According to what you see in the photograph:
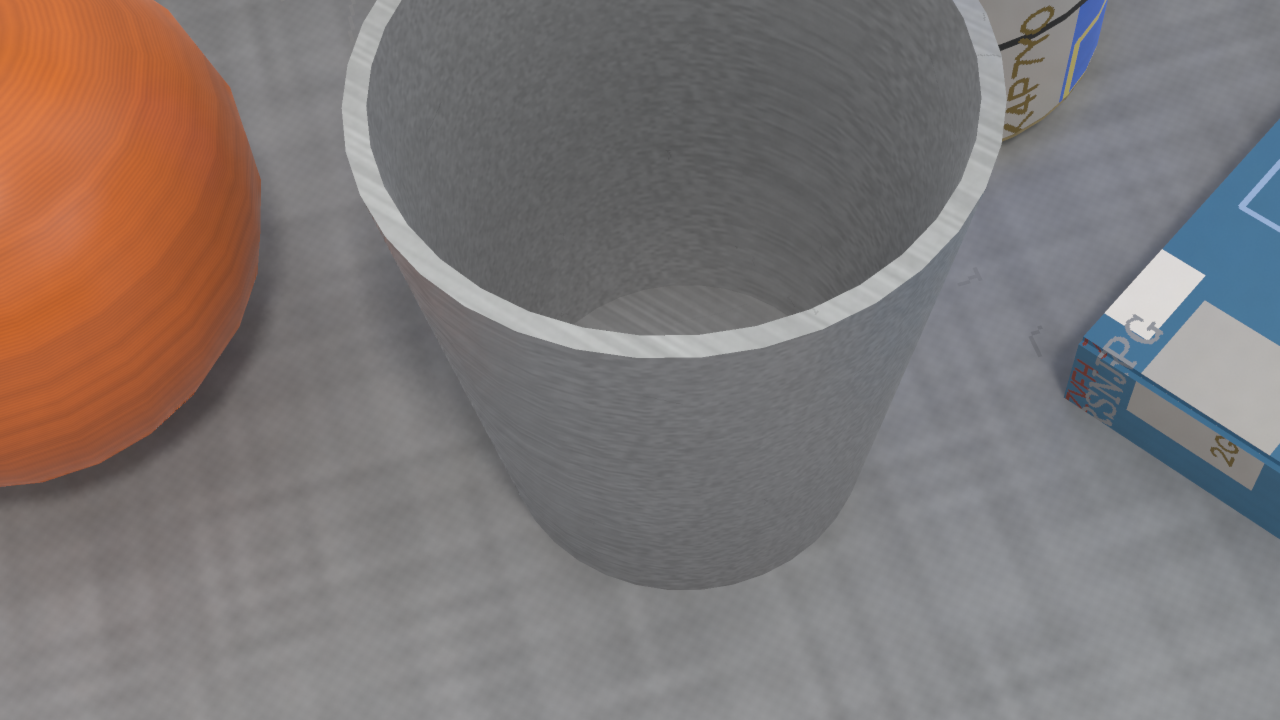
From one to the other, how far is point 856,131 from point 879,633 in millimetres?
74

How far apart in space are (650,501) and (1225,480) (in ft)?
0.306

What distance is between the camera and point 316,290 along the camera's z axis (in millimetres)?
316

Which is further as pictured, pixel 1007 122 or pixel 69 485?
pixel 1007 122

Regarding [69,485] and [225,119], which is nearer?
[225,119]

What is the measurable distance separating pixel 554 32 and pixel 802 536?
82mm

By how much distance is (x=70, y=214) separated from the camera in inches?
9.69

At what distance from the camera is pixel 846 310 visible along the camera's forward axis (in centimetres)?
20.9

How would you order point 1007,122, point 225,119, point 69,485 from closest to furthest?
point 225,119 → point 69,485 → point 1007,122

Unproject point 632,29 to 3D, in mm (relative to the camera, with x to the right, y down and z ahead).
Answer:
(-1, -47, 268)

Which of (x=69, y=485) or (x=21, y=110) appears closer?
(x=21, y=110)

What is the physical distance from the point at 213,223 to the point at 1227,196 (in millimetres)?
157

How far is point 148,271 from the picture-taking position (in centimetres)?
25.5

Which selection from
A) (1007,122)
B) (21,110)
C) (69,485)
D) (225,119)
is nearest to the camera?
(21,110)

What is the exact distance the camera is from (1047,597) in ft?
0.917

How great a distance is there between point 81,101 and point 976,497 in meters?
0.143

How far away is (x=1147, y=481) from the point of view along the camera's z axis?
289 millimetres

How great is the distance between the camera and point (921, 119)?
25.0cm

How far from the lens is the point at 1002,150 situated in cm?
32.6

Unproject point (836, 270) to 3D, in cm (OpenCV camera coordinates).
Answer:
(3.0, -1.4, 28.7)

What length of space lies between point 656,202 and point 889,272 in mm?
87

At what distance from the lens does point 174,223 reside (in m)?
0.257

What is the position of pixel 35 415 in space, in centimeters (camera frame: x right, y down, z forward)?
(-8.2, 0.8, 25.6)
